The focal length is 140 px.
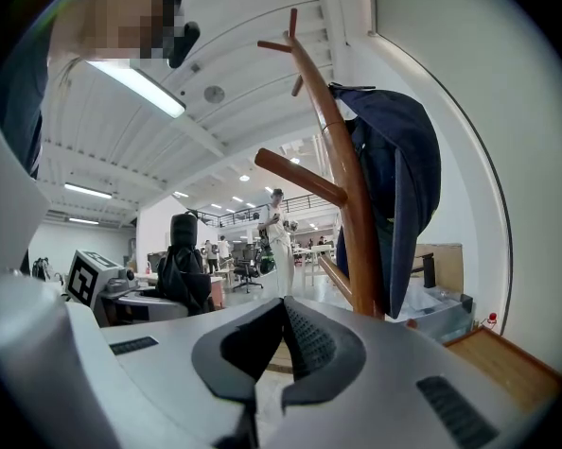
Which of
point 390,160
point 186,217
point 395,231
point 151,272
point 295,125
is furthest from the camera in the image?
point 151,272

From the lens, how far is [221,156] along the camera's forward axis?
2.25 meters

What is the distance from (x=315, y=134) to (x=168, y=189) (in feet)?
10.89

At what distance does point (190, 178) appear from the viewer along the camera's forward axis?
2607mm

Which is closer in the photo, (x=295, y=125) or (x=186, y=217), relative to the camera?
(x=186, y=217)

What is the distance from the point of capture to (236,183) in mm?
3726

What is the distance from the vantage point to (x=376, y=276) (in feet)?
0.36

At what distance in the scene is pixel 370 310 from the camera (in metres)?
0.11

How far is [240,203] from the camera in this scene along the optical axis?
4027 millimetres

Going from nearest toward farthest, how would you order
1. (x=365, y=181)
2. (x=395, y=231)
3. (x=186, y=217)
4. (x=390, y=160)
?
(x=395, y=231), (x=390, y=160), (x=365, y=181), (x=186, y=217)

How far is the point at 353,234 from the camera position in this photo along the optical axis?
0.415ft

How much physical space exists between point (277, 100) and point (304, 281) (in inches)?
103.02

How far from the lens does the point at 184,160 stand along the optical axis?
241.0 cm

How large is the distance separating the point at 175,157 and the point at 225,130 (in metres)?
1.21

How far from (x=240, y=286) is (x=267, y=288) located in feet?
2.29

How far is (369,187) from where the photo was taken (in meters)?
0.13

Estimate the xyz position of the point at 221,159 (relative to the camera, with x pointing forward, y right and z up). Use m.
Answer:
(2.293, -1.037, 1.149)

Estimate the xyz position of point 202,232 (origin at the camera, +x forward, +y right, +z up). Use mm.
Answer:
(4107, -2409, -229)

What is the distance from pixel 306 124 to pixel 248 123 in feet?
2.88

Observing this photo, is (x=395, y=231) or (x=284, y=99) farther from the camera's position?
(x=284, y=99)

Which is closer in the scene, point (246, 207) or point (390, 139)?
point (390, 139)

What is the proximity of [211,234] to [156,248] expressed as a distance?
187.7cm

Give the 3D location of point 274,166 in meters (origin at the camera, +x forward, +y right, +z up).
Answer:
(0.126, -0.006, 0.053)
